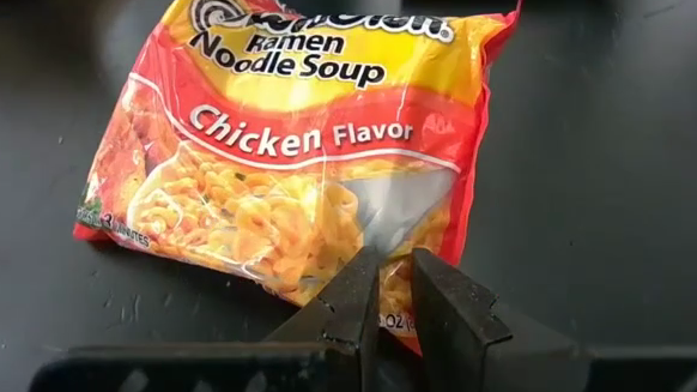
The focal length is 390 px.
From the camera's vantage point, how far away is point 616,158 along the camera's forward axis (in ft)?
0.461

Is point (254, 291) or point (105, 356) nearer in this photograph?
point (105, 356)

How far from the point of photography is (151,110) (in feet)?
0.404

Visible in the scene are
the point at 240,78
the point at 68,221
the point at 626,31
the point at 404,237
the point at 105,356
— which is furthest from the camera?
the point at 626,31

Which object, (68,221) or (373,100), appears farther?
(68,221)

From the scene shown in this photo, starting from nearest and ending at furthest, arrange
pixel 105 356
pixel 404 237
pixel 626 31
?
pixel 105 356
pixel 404 237
pixel 626 31

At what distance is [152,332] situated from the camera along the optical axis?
12.3 centimetres

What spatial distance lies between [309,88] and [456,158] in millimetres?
47

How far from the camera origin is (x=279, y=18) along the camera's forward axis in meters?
0.129

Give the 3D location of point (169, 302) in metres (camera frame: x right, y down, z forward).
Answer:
(-0.058, 0.035, 0.127)

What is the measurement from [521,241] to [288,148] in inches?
3.21

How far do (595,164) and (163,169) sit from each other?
0.487ft

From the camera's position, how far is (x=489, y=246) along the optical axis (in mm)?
127

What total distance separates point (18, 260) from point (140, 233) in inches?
2.48

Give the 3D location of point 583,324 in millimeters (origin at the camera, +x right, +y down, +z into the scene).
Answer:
(70, 38, 112)

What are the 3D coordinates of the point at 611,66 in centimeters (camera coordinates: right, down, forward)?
(11.5, -5.6, 16.4)

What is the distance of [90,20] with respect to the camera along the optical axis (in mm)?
216

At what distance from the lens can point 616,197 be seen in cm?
13.2

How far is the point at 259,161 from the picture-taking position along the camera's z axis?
0.111 metres

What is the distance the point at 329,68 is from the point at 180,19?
53mm

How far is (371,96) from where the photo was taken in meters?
0.108

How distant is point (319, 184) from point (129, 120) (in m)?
0.069

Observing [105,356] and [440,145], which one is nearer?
[105,356]
